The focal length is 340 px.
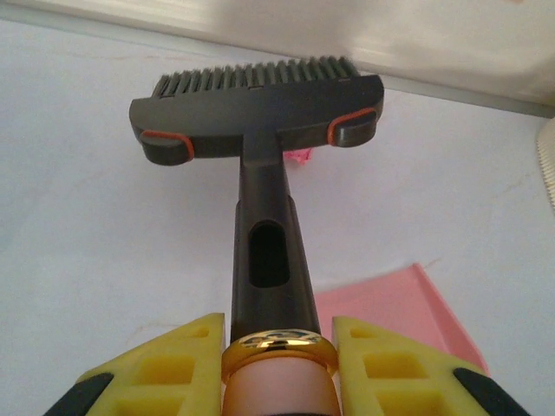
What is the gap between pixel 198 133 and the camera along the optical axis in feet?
0.535

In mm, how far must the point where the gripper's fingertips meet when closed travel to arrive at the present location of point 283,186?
55

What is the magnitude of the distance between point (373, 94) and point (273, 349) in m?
0.149

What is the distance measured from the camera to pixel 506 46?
0.406m

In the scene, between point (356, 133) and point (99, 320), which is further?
point (99, 320)

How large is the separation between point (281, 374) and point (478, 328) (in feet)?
1.134

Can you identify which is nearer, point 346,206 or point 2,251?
point 2,251

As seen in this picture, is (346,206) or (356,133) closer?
(356,133)

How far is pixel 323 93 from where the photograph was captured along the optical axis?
0.184m

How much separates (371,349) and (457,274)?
331 mm

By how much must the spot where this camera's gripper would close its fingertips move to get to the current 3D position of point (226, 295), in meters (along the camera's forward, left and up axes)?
(0.203, 0.046, -0.042)

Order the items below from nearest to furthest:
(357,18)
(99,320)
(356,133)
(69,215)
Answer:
(356,133)
(99,320)
(69,215)
(357,18)

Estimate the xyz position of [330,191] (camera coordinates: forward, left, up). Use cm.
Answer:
(35.6, -5.5, 1.6)

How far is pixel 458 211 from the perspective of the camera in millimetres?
385

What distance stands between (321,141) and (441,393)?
0.129m

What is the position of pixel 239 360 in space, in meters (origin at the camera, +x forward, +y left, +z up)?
(0.076, 0.009, -0.034)

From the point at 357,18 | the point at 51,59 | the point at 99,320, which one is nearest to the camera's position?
the point at 99,320

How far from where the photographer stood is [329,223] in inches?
13.52

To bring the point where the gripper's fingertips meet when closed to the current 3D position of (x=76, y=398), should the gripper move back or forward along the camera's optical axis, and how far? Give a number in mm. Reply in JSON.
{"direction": "back", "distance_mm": 31}

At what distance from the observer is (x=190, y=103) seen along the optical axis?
185 mm

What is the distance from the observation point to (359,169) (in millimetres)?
374

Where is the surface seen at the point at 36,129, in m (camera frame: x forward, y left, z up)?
(0.311, 0.222, 0.072)

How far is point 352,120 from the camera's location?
166mm

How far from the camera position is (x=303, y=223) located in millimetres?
337

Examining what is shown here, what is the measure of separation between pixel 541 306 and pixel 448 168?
17.8 cm

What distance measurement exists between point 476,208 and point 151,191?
356 mm

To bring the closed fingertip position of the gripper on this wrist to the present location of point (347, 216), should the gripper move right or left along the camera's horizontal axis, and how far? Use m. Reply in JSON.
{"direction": "right", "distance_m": 0.070}
